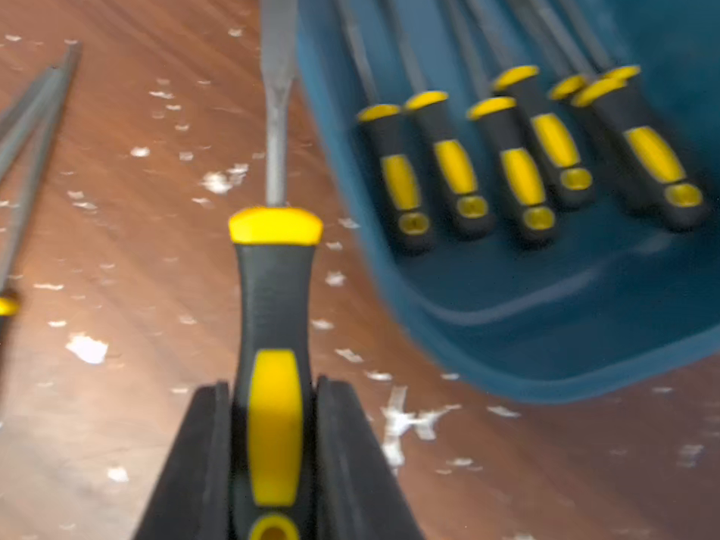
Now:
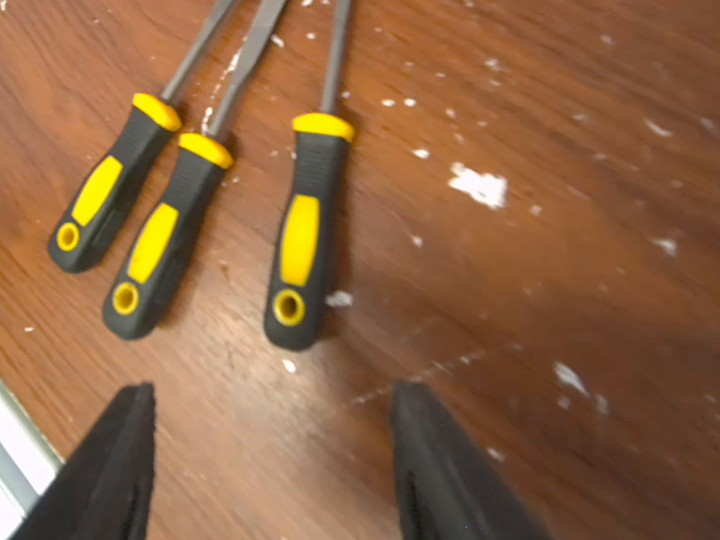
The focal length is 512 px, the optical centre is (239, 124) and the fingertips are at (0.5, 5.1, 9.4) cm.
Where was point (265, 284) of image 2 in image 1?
out of view
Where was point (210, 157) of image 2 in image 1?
out of view
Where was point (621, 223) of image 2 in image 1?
[158, 378]
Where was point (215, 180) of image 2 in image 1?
out of view
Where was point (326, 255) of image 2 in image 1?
out of view
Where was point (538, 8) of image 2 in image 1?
[138, 233]
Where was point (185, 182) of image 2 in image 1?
out of view
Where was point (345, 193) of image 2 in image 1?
[2, 350]
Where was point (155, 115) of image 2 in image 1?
out of view
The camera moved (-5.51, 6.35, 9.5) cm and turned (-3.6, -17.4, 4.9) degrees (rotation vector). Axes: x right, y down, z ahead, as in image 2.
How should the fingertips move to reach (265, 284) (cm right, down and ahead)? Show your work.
Same point in image 1: out of view, so can't triangulate
Depth by eye ≈ 15.7 cm
Right of the camera ≈ 0.8 cm
Down from the camera ≈ 4.6 cm
From the fingertips = (right, down, depth) - fingertips = (0.8, 4.6, 15.7) - (0.5, 5.1, 9.4) = (0.3, -0.5, 6.3) cm
Between the fingers? no
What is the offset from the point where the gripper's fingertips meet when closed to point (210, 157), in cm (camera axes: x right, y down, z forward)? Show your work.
Same point in image 1: out of view, so can't triangulate
Depth by eye ≈ 16.2 cm
Right of the camera = (x - centre x) × depth / focal length = (210 - 239) × 16.2 / 512 = -0.9 cm
Down from the camera = (y - centre y) × depth / focal length = (157 - 124) × 16.2 / 512 = 1.0 cm
From the fingertips = (right, down, depth) - fingertips = (-0.9, 1.0, 16.2) - (0.5, 5.1, 9.4) = (-1.4, -4.1, 6.8) cm
Between the fingers? no
